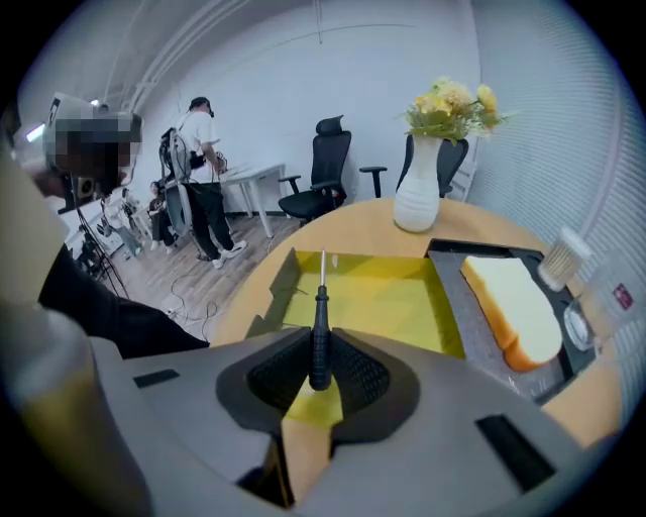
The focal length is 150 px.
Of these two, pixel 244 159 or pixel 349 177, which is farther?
pixel 244 159

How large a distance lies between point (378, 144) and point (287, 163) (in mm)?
1037

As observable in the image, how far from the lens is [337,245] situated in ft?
1.039

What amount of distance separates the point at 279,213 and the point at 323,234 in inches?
78.28

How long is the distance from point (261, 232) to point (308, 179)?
894 millimetres

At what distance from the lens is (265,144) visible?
153.4 centimetres

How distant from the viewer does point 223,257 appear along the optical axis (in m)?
1.496

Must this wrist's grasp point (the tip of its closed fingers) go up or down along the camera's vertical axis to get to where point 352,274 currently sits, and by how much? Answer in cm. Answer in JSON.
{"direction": "up", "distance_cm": 2.4}

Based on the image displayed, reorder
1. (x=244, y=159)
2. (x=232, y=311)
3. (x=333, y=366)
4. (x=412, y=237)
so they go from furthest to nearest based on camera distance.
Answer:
(x=244, y=159), (x=412, y=237), (x=232, y=311), (x=333, y=366)

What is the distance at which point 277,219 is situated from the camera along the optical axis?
2112 millimetres

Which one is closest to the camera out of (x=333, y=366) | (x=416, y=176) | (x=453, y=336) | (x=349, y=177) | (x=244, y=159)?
(x=333, y=366)

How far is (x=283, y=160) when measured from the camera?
1.613 metres

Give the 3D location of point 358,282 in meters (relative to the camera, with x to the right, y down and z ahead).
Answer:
(0.054, 0.041, 0.234)

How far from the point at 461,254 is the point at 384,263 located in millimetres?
114

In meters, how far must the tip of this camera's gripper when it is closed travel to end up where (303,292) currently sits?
0.128

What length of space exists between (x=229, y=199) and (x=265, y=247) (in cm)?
140.8

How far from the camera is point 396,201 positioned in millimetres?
329

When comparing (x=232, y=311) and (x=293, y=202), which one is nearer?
(x=232, y=311)

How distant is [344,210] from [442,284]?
347 millimetres

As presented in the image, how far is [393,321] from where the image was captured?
0.587 ft

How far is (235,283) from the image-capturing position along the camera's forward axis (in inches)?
50.14

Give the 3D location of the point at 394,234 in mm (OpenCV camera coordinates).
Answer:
(159, -48, 330)

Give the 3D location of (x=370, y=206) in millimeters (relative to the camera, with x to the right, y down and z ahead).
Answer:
(144, -153, 450)

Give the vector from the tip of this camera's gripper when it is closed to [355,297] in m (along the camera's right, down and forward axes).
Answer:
(0.052, 0.007, 0.107)

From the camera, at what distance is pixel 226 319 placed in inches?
7.94

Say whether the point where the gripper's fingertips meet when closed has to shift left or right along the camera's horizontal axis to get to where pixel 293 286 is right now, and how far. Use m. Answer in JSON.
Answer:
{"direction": "left", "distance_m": 0.042}

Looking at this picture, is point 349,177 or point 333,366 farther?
point 349,177
